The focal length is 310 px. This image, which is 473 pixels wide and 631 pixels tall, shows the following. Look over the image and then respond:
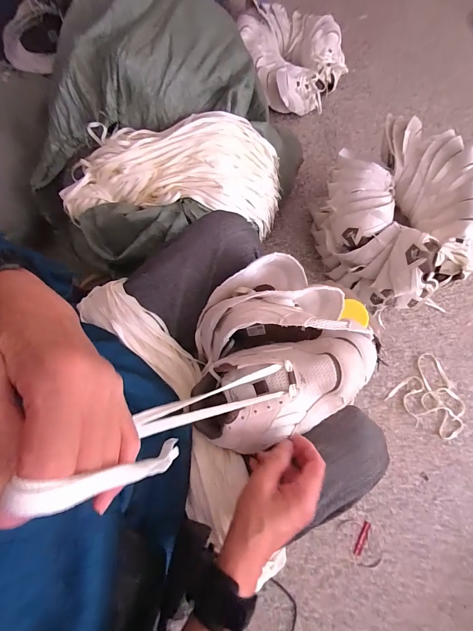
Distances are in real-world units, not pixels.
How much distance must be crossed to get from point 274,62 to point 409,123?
539 mm

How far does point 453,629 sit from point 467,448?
372 millimetres

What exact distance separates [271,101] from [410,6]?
2.460ft

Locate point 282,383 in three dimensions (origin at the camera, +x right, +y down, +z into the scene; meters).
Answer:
(0.056, 0.081, 0.369)

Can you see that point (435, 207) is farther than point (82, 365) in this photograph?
Yes

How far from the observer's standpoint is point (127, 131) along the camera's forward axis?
2.177 feet

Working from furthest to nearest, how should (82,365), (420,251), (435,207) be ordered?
(435,207) > (420,251) > (82,365)

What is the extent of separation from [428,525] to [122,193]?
1.024 m

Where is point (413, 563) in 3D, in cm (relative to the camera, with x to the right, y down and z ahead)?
(40.2, 56.0, 68.9)

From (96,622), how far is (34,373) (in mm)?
223

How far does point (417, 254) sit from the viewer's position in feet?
2.027

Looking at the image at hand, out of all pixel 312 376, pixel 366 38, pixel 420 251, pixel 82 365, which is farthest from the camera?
pixel 366 38

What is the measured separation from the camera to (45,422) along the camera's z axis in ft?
0.429

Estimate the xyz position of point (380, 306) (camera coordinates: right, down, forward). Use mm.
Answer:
(387, -27, 806)

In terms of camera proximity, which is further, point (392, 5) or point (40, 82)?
point (392, 5)

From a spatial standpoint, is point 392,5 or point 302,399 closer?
point 302,399

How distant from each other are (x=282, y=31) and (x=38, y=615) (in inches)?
58.60

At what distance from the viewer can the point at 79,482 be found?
0.135 m

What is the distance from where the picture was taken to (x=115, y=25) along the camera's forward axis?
0.595 m

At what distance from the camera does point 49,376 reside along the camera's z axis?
140mm

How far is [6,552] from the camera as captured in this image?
20.3 cm

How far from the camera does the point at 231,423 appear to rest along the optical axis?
0.369 m

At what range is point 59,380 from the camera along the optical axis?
140 millimetres
